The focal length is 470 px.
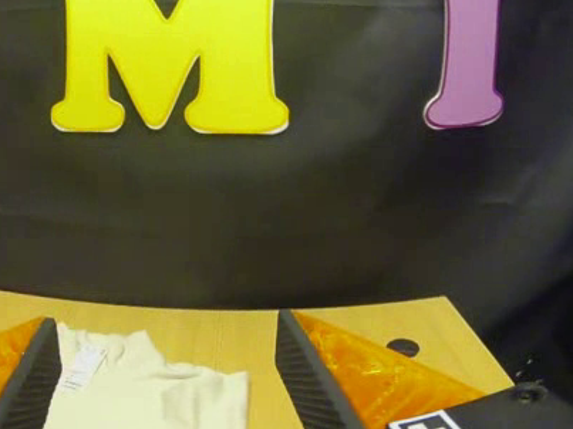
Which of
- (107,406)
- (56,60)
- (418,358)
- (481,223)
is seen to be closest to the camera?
(107,406)

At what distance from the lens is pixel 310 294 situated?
835 millimetres

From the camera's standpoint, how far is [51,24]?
1.873 feet

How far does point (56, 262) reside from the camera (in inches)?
28.84

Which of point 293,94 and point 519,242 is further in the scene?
point 519,242

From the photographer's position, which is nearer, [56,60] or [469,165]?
[56,60]

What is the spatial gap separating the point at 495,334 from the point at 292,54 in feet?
2.73

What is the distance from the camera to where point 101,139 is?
65.3 centimetres

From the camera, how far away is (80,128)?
2.104 feet

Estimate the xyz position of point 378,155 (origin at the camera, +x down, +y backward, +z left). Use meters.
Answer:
(-0.101, -0.721, -0.151)

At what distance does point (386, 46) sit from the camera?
644 mm

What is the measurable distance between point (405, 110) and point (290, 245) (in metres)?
0.31

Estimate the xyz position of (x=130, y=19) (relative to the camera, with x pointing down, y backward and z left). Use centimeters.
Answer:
(-32.7, -58.5, 22.4)

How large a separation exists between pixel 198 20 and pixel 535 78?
596mm

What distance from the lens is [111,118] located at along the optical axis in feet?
2.11

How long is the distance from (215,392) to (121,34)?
23.74 inches

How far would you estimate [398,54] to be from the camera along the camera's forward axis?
2.135ft
